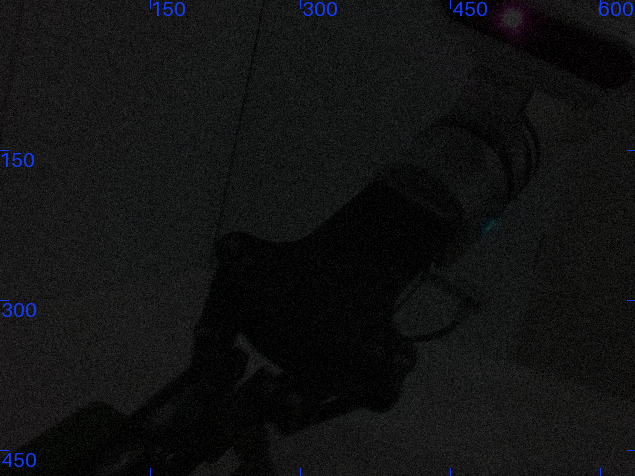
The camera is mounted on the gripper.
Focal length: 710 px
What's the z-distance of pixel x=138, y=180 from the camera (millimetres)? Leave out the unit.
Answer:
728
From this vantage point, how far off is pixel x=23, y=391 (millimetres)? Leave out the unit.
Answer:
460
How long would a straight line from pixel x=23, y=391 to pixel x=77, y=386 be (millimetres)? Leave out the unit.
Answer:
37
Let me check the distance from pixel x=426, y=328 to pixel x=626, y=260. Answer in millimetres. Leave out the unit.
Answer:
1058
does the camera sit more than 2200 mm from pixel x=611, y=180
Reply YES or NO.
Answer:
NO.
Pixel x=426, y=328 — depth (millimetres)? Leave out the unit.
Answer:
846
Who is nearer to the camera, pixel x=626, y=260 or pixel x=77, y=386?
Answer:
pixel x=77, y=386
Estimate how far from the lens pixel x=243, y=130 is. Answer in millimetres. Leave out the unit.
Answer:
914
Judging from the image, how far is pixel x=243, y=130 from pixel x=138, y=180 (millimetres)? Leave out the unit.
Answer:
220
